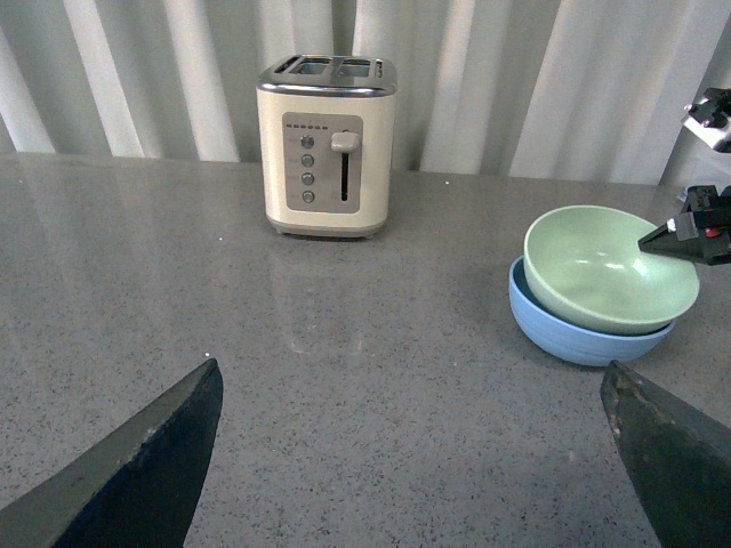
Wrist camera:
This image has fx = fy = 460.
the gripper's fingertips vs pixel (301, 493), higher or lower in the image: Higher.
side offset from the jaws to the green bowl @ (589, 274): 8.1 inches right.
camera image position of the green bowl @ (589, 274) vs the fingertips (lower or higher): Higher.
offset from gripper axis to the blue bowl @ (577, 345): 6.0 inches right and 5.7 inches down.
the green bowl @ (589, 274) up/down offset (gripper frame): 5.5 inches down.
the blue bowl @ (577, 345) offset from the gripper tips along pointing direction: 7.7 inches.
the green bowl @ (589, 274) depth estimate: 16.9 inches.
